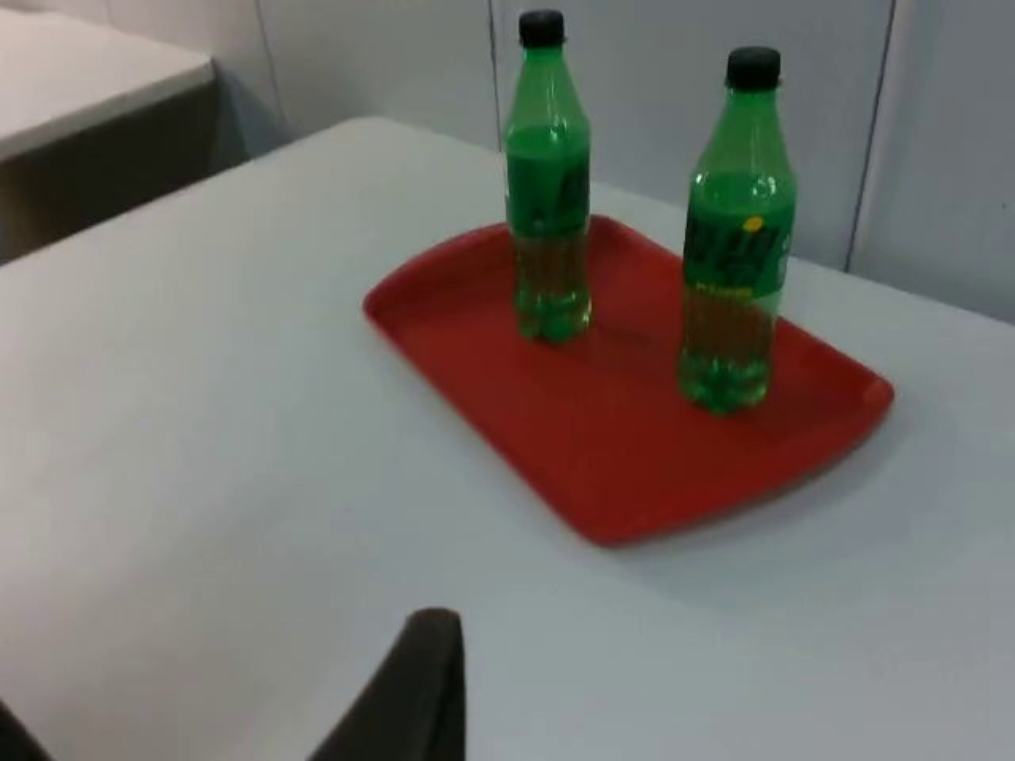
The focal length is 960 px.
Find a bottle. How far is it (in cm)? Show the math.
Pixel: (547, 135)
Edges: (508, 176), (589, 176)
Size in pixels = 589 - 508 = 81 px
Physical size ≈ 5.7 cm
Distance from the camera = focal length · physical size / size in pixels = 960 · 5.7 / 81 = 67.6 cm
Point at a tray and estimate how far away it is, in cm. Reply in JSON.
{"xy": [590, 419], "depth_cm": 67.3}
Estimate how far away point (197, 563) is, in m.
0.591
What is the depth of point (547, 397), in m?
0.698
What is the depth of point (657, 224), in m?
0.905
